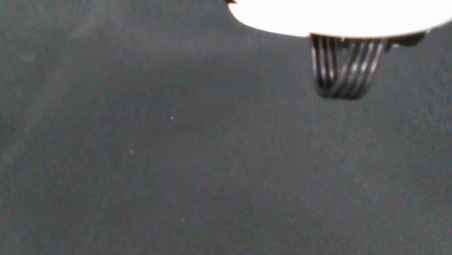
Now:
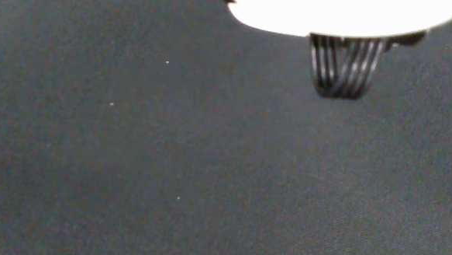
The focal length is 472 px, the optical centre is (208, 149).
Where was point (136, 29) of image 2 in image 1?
[148, 96]
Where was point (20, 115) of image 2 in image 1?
[66, 165]
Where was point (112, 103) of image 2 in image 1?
[131, 151]
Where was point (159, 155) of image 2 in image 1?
[167, 190]
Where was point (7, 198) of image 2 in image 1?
[57, 226]
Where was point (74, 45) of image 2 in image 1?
[103, 111]
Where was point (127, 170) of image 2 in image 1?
[144, 202]
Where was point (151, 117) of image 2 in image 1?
[161, 161]
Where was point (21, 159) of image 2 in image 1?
[67, 197]
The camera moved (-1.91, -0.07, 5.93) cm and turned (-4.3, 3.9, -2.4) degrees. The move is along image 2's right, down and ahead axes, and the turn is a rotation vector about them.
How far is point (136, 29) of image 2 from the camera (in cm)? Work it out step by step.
In image 1: (148, 96)
Lens distortion: small
With the camera's turn undone = (148, 96) rotated by (4.3, -3.9, 2.4) degrees = (117, 56)
Parallax in y = 56 - 29 = 27 px
Pixels from centre = 56 - 149 = -93 px
Depth = (focal length × move down - pixels from centre × move ahead) / parallax = (472 × (-0.07) - (-93) × 5.93) / 27 = (-33.04 - (-551.49)) / 27 = 518.45 / 27 = 19.2 cm
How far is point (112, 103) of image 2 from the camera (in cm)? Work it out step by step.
In image 1: (131, 151)
Lens distortion: small
With the camera's turn undone = (131, 151) rotated by (4.3, -3.9, 2.4) degrees = (98, 111)
Parallax in x = 98 - 112 = -14 px
Pixels from centre = 98 - 208 = -110 px
Depth = (focal length × move right - pixels from centre × move ahead) / parallax = (472 × (-1.91) - (-110) × 5.93) / (-14) = (-901.52 - (-652.3)) / (-14) = -249.22 / (-14) = 17.8 cm
